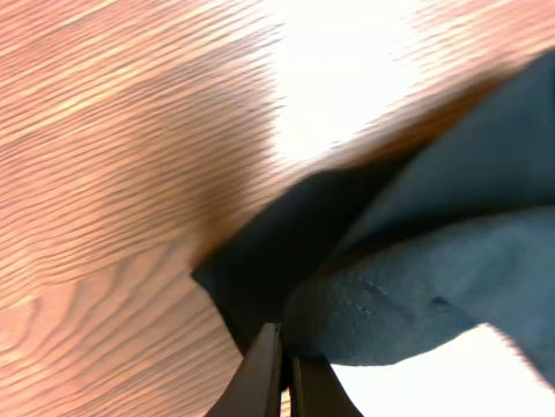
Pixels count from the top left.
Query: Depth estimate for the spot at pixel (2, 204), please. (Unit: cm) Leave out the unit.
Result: 22.8
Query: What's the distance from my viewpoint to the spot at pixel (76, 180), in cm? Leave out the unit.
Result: 22.6
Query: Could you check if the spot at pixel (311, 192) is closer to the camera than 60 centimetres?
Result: Yes.
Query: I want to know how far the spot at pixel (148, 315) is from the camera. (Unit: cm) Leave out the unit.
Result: 24.6
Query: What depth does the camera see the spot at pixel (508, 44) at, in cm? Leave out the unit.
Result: 21.3
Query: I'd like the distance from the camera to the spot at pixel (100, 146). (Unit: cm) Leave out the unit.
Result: 22.2
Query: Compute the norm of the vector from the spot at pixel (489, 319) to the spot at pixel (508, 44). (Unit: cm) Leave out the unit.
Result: 16.7
